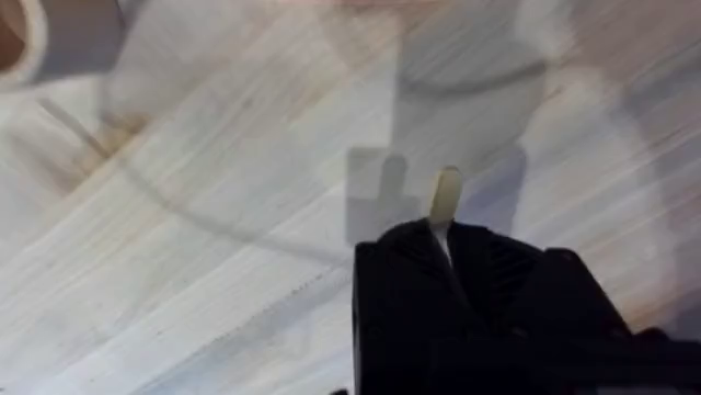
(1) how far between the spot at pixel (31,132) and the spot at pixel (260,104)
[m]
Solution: Looks like 0.134 m.
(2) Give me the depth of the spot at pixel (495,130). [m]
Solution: The camera is 0.229 m from the spot at pixel (495,130).
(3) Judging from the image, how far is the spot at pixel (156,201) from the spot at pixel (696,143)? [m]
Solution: About 0.324 m apart.
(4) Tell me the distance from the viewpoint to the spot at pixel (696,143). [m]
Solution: 0.233 m or so.
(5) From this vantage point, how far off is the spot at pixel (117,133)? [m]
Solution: Estimated at 0.229 m.
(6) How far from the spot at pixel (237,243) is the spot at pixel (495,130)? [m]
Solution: ~0.174 m
